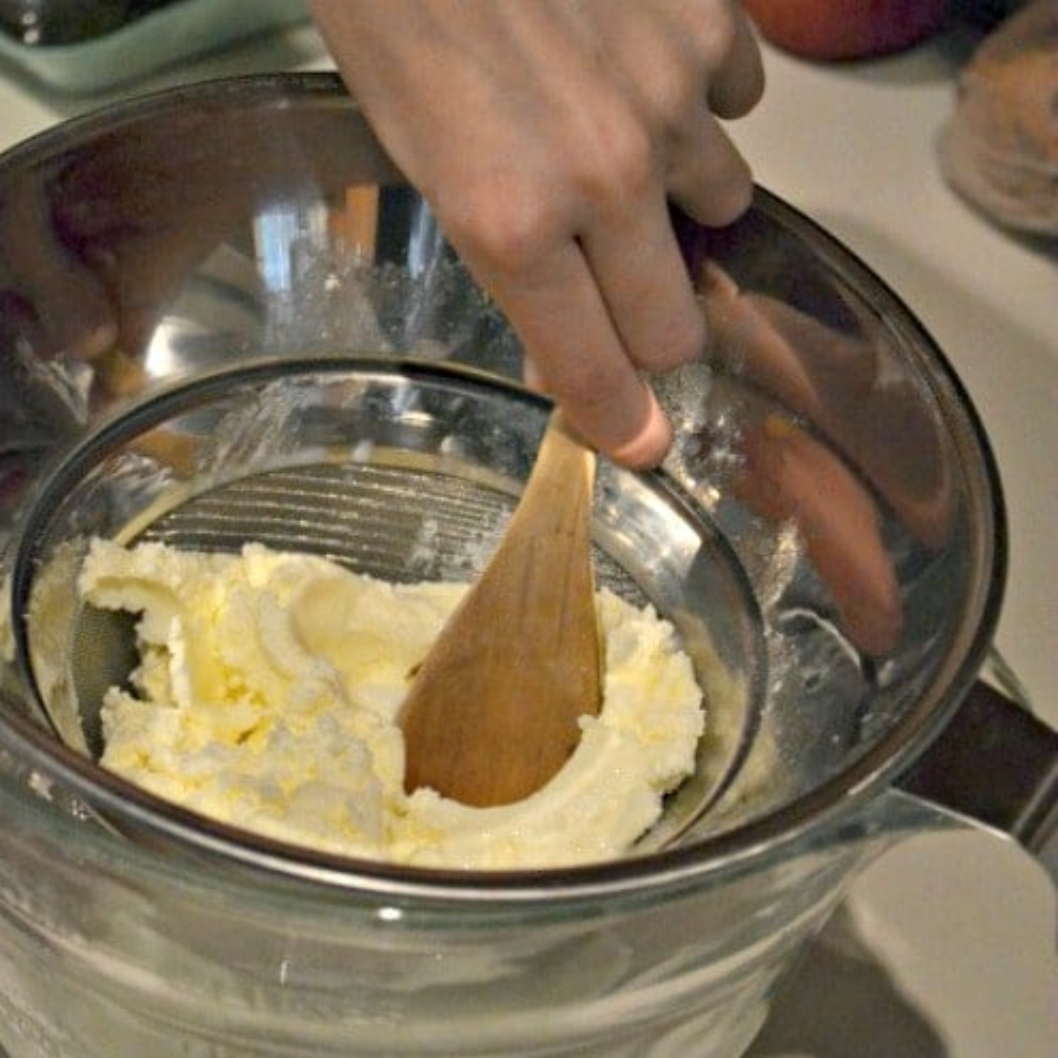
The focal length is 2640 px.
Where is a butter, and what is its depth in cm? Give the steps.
Pixel: (333, 698)
Endpoints: (82, 596), (687, 775)
Apparent span = √((687 − 82)² + (775 − 596)²) = 631 px
Actual span ≈ 12.3 cm
Depth = focal length × actual span ÷ apparent span = 2640 × 12.3 ÷ 631 = 51.5 cm
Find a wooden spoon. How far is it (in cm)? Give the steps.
Pixel: (515, 647)
Endpoints: (463, 800), (579, 442)
Apparent span = √((579 − 463)² + (800 − 442)²) = 376 px
Actual span ≈ 7.4 cm
Depth = focal length × actual span ÷ apparent span = 2640 × 7.4 ÷ 376 = 52.0 cm
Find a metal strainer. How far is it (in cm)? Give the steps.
Pixel: (365, 519)
Endpoints: (45, 487), (736, 564)
Apparent span = √((736 − 45)² + (564 − 487)²) = 695 px
Actual span ≈ 14.9 cm
Depth = focal length × actual span ÷ apparent span = 2640 × 14.9 ÷ 695 = 56.6 cm
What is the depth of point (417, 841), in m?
0.498
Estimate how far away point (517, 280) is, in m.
0.461
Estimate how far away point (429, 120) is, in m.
0.458
